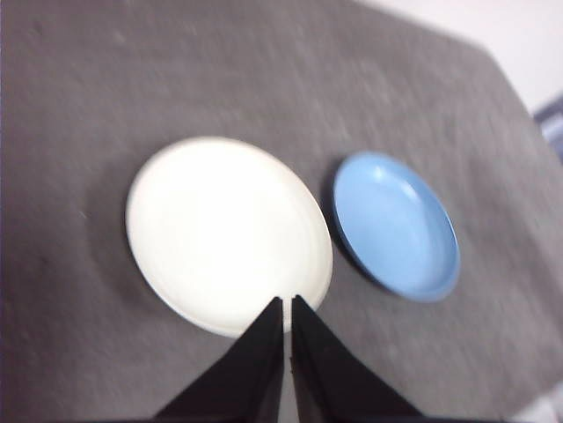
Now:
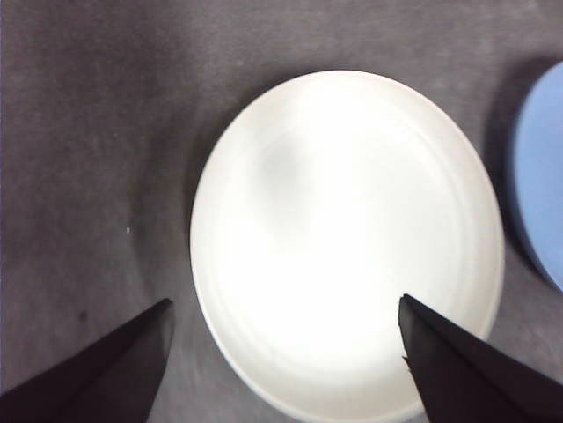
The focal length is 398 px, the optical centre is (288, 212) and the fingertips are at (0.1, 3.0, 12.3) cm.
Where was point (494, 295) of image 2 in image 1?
[327, 275]
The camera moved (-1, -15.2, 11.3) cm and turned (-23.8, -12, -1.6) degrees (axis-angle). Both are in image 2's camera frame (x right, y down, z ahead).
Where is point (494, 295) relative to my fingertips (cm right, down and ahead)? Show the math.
In image 1: (327, 275)
Lens distortion: small
Corrected for the turn = (327, 275) rotated by (23.8, 12, 1.6) degrees = (418, 108)
Shift in y = 108 - 295 = -187 px
Pixels from centre = 108 - 212 = -104 px
Depth = (focal length × move down - pixels from centre × move ahead) / shift = (398 × (-15.2) - (-104) × 11.3) / (-187) = (-6049.6 - (-1175.2)) / (-187) = -4874.4 / (-187) = 26.1 cm
Right of the camera = (x - centre x) × depth / focal length = (494 - 288) × 26.1 / 398 = 13.5 cm
Down from the camera = (y - centre y) × depth / focal length = (295 - 212) × 26.1 / 398 = 5.4 cm
From the fingertips = (right, down, depth) - fingertips = (13.5, 5.4, 26.1) - (0.1, 3.0, 12.3) = (13.4, 2.4, 13.8) cm
Would closing now pinch that exact spot? no
